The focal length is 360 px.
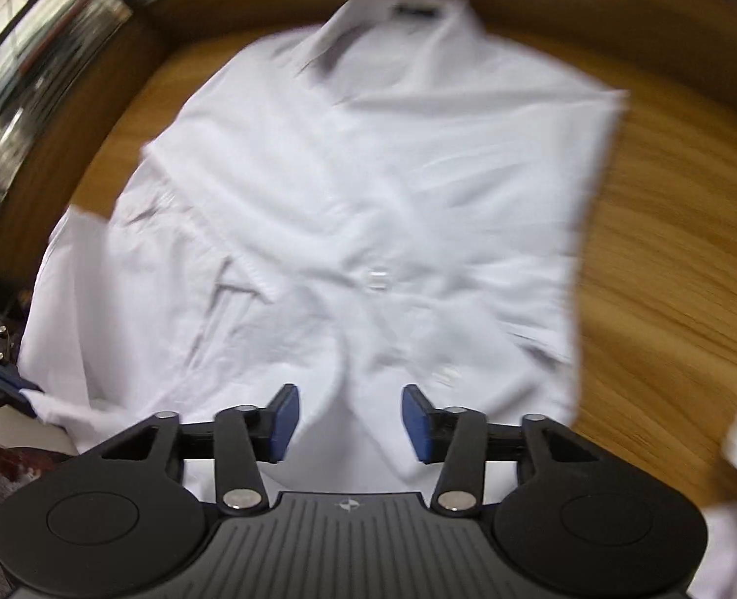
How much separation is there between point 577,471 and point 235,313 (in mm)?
263

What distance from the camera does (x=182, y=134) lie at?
37.7 centimetres

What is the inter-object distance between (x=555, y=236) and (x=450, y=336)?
0.098 m

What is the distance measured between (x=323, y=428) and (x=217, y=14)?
64.4 cm

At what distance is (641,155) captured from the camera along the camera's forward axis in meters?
0.215

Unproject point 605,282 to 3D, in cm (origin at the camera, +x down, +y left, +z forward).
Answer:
(-1.1, -16.1, 20.9)

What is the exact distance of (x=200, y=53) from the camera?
503mm

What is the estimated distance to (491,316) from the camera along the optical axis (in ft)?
0.708

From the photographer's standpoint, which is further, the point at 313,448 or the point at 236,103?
the point at 236,103

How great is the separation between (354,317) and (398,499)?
177 millimetres

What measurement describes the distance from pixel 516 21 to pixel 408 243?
0.264m

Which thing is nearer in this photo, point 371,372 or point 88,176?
point 371,372

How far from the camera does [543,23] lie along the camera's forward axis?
23.7 cm

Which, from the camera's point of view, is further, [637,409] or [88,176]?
[88,176]

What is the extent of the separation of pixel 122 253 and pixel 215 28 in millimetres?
445

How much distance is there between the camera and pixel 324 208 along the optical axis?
0.887 ft

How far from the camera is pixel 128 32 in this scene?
19.25 inches

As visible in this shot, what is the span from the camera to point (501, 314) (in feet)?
0.708

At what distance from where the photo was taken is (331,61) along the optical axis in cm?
34.6

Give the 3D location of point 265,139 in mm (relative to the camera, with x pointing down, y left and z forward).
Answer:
(-157, 99, 322)

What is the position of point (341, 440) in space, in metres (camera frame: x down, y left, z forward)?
(0.092, 0.017, 0.224)

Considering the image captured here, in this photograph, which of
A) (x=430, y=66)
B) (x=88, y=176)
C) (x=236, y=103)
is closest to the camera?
(x=430, y=66)

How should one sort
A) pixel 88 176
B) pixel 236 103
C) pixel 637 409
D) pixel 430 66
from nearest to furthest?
1. pixel 637 409
2. pixel 430 66
3. pixel 236 103
4. pixel 88 176
